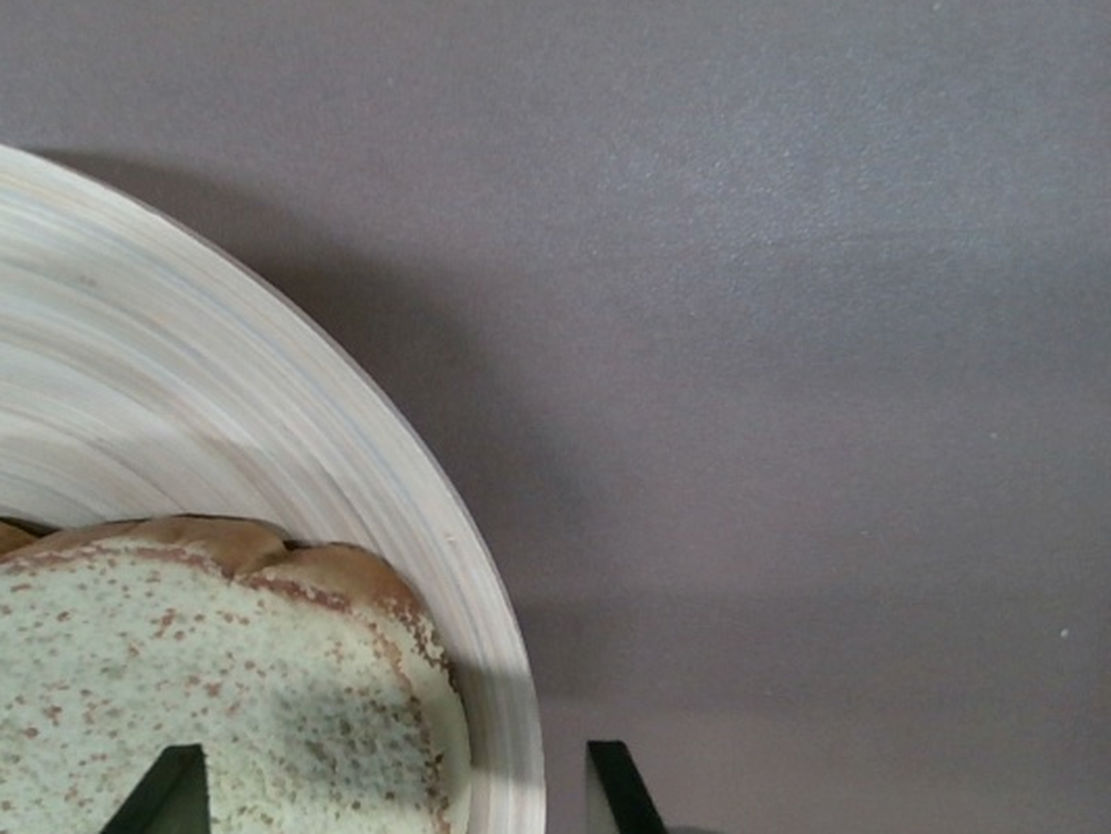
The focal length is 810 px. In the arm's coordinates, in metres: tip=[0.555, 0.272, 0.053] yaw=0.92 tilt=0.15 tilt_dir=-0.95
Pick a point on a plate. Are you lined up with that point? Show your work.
Plate: at (11, 342)
Where the gripper would land: (397, 761)
Offset right in the image ~ -0.080 m
Offset up in the image ~ 0.084 m
Image right, in the arm's axes = (cos(yaw), sin(yaw)) = (cos(0.92), sin(0.92)) = (0.606, 0.796)
Image up, in the arm's axes = (-sin(yaw), cos(yaw)) = (-0.796, 0.606)
Move = offset right * image right + offset up * image up = -0.080 * (0.606, 0.796) + 0.084 * (-0.796, 0.606) = (-0.115, -0.013) m
Target = tip + move = (0.555, 0.272) + (-0.115, -0.013) = (0.440, 0.259) m
Distance to move = sqrt((-0.115)**2 + (-0.013)**2) = 0.116 m
Lined up (within 0.02 m)? 0.116 >= 0.02, so no
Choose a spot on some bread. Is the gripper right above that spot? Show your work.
Bread: at (34, 666)
Where the gripper would land: (397, 761)
Offset right in the image ~ -0.079 m
Offset up in the image ~ 0.016 m
Image right, in the arm's axes = (cos(yaw), sin(yaw)) = (cos(0.92), sin(0.92)) = (0.606, 0.796)
Image up, in the arm's axes = (-sin(yaw), cos(yaw)) = (-0.796, 0.606)
Move = offset right * image right + offset up * image up = -0.079 * (0.606, 0.796) + 0.016 * (-0.796, 0.606) = (-0.061, -0.053) m
Target = tip + move = (0.555, 0.272) + (-0.061, -0.053) = (0.494, 0.219) m
Distance to move = sqrt((-0.061)**2 + (-0.053)**2) = 0.081 m
Lined up (within 0.02 m)? 0.081 >= 0.02, so no
